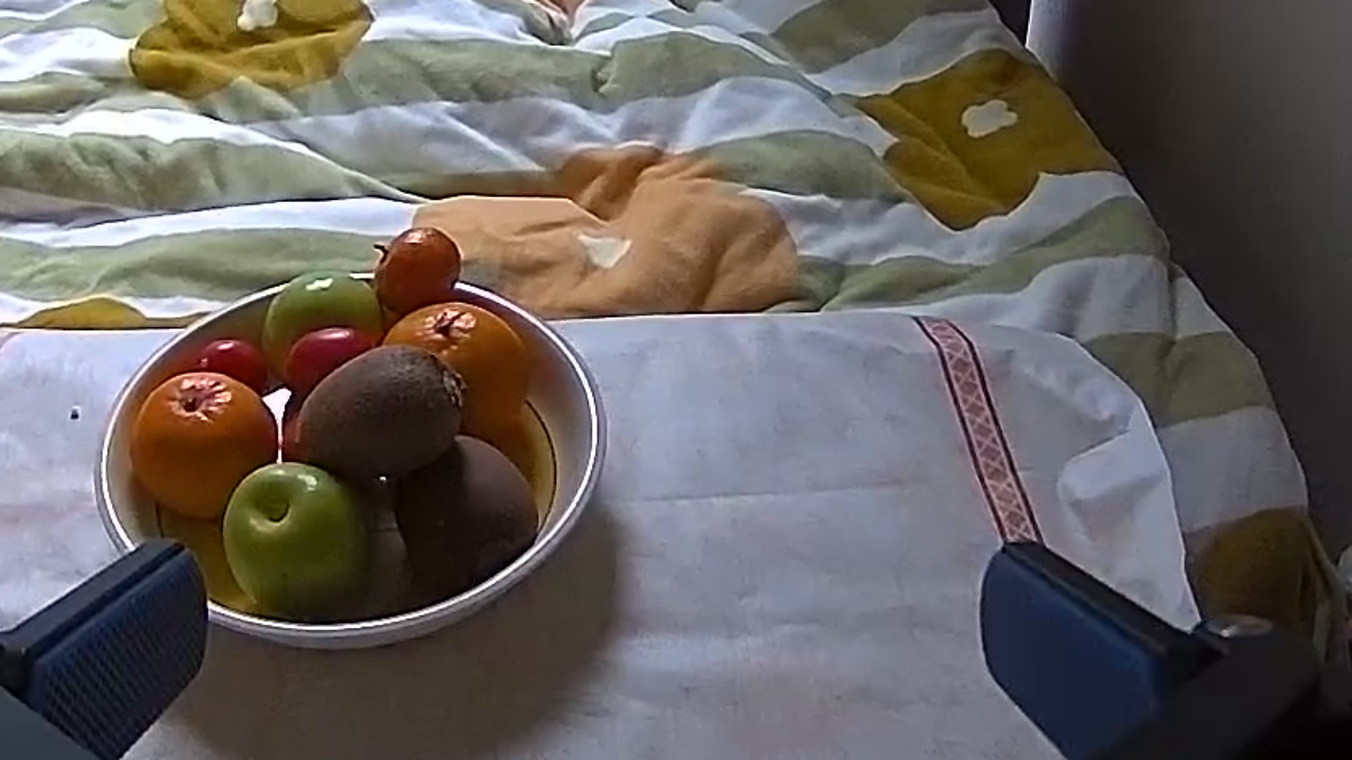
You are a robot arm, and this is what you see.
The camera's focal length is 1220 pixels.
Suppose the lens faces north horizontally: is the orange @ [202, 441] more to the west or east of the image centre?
West
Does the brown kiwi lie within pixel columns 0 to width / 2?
Yes
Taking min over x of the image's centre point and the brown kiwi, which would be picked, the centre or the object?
The object
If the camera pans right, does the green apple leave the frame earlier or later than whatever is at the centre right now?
Earlier
